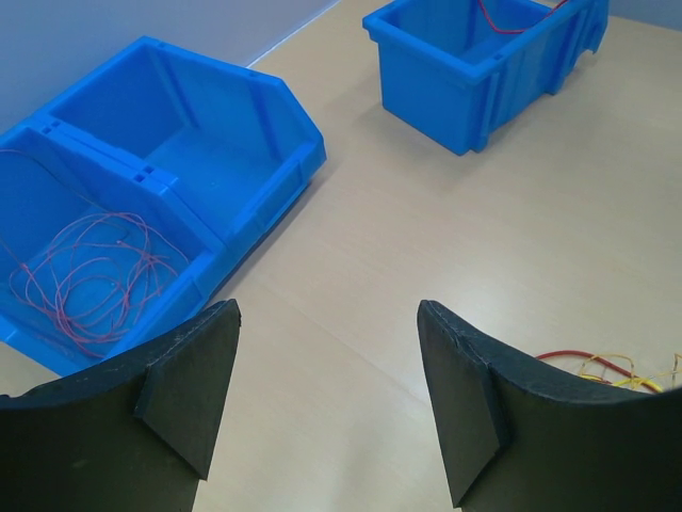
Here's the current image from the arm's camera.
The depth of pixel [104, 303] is 40.4 cm.
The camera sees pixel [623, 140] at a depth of 45.0 cm.
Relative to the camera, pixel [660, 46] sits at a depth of 53.0 cm.
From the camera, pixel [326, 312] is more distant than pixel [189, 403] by 27.7 cm.
